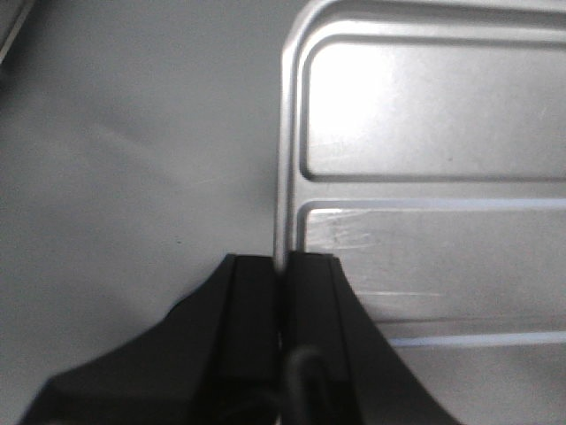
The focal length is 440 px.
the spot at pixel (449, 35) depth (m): 0.13
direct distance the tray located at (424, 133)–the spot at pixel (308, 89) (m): 0.04
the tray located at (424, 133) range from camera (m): 0.13
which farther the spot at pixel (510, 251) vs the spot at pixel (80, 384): spot at pixel (510, 251)
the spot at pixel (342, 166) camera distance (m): 0.13
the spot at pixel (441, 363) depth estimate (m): 0.14
